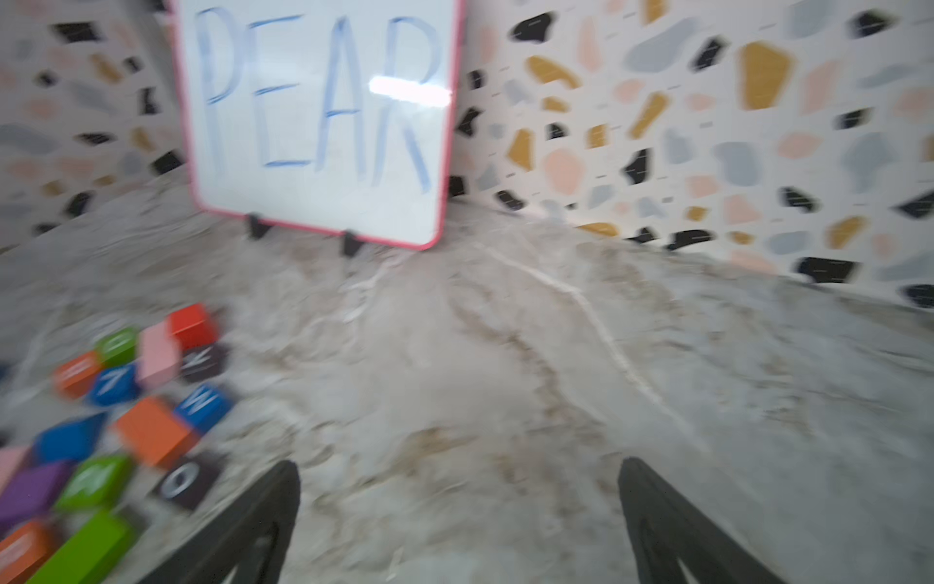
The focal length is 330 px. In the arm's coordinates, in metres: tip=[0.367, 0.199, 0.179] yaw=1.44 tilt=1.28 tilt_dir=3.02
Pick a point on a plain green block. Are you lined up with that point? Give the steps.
Plain green block: at (115, 349)
Going straight down, the gripper lands at: (464, 580)
Gap right in the picture ≈ -0.324 m
Gap up in the picture ≈ 0.148 m
Picture right, in the arm's axes = (cos(yaw), sin(yaw)) = (cos(1.44), sin(1.44)) = (0.130, 0.991)
Picture up, in the arm's axes = (-sin(yaw), cos(yaw)) = (-0.991, 0.130)
Move = gap right * picture right + gap up * picture up = -0.324 * (0.130, 0.991) + 0.148 * (-0.991, 0.130) = (-0.189, -0.302) m
New position = tip + move = (0.367, 0.199) + (-0.189, -0.302) = (0.178, -0.103) m
Distance to move = sqrt((-0.189)^2 + (-0.302)^2) = 0.356 m
Lined up (within 0.02 m)? 0.356 >= 0.02, so no
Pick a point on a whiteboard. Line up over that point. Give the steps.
Whiteboard: at (319, 86)
Going straight down, the gripper lands at: (464, 580)
Gap right in the picture ≈ -0.165 m
Gap up in the picture ≈ 0.383 m
Picture right, in the arm's axes = (cos(yaw), sin(yaw)) = (cos(1.44), sin(1.44)) = (0.130, 0.991)
Picture up, in the arm's axes = (-sin(yaw), cos(yaw)) = (-0.991, 0.130)
Move = gap right * picture right + gap up * picture up = -0.165 * (0.130, 0.991) + 0.383 * (-0.991, 0.130) = (-0.401, -0.114) m
New position = tip + move = (0.367, 0.199) + (-0.401, -0.114) = (-0.034, 0.085) m
Distance to move = sqrt((-0.401)^2 + (-0.114)^2) = 0.417 m
Already lined up (within 0.02 m)? 0.417 >= 0.02, so no
